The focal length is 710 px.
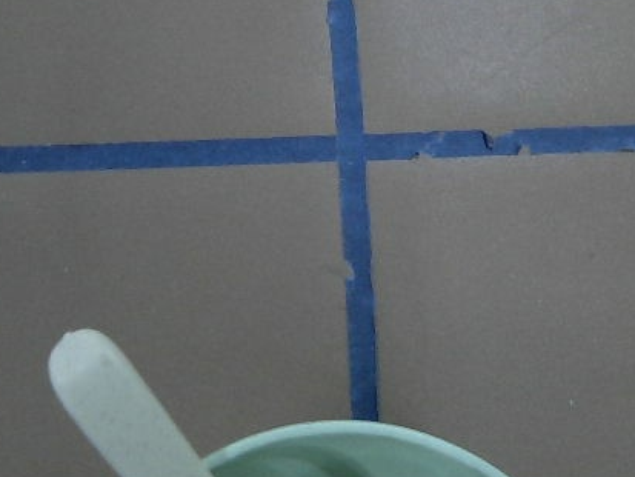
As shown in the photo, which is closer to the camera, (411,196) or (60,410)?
(60,410)

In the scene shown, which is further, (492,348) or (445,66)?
(445,66)

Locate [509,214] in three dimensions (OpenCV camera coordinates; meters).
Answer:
(0.067, -0.008, 0.248)

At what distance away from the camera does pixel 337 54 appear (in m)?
0.262

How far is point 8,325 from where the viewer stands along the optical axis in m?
0.235

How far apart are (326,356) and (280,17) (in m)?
0.125

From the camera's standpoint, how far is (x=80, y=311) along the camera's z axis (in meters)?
0.236

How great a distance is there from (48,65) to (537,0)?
0.180m

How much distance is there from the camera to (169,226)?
244 mm

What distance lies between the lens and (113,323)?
0.236 m

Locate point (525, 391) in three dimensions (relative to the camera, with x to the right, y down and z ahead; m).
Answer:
(0.069, 0.051, 0.233)

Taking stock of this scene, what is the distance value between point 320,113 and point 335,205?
0.114ft

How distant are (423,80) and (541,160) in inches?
2.01

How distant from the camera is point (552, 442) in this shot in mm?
229

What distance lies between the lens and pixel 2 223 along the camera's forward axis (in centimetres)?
24.3

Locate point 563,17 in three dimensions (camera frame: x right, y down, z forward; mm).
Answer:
(91, -82, 267)

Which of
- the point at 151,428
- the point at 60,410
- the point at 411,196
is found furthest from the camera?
the point at 411,196

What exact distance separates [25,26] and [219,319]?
0.129 meters

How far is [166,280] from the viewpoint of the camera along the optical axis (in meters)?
0.240

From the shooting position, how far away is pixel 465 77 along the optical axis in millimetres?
261

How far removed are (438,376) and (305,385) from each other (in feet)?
0.146

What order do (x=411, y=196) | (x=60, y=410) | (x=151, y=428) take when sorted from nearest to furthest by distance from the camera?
(x=151, y=428), (x=60, y=410), (x=411, y=196)
